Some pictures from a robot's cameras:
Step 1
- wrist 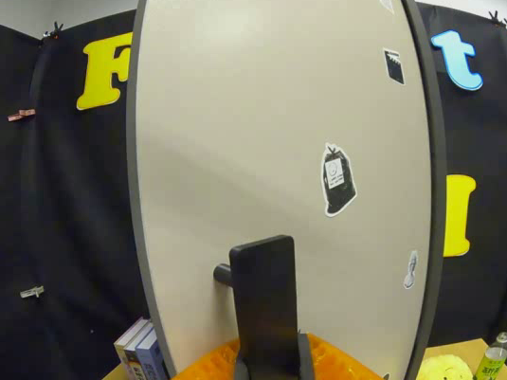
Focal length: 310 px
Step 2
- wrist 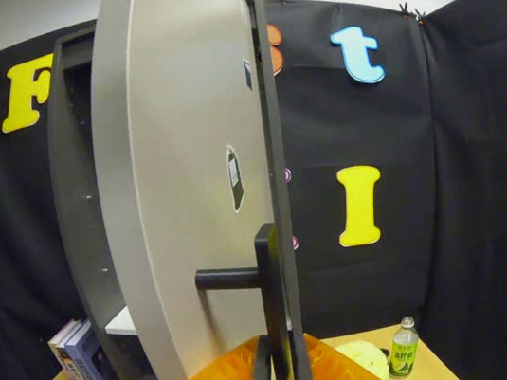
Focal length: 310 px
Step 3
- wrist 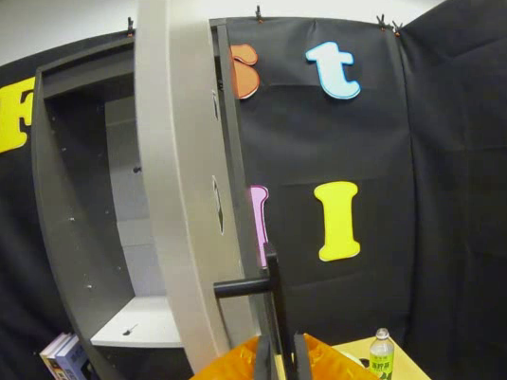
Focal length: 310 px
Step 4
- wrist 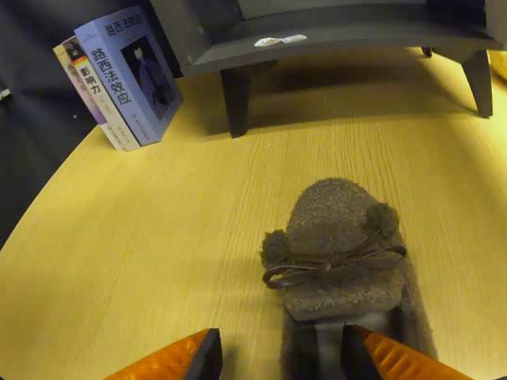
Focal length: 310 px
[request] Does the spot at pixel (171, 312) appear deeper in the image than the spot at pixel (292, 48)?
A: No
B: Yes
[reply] A
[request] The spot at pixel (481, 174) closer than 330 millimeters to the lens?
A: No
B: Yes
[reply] B
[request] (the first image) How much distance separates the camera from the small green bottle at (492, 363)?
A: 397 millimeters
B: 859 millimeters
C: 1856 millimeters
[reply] A
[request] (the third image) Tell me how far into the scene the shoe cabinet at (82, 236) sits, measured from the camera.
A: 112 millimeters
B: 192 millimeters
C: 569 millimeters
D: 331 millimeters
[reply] C
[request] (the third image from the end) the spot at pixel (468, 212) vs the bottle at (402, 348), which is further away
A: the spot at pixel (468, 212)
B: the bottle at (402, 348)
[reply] A
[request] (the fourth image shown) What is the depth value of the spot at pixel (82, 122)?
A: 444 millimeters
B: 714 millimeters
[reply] B
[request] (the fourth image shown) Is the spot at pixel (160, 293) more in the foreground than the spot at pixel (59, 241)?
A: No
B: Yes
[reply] B
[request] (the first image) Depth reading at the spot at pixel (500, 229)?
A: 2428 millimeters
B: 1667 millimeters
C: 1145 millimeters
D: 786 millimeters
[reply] D
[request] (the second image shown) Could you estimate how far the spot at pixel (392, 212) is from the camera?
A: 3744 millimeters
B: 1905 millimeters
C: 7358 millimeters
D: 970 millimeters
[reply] D
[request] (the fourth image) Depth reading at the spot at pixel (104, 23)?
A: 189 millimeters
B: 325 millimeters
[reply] B
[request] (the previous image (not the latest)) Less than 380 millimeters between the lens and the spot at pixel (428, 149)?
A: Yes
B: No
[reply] B
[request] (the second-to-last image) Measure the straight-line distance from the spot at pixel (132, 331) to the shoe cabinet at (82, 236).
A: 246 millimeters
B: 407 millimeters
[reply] A
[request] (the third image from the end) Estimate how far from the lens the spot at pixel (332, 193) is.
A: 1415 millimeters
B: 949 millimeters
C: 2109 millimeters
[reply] B
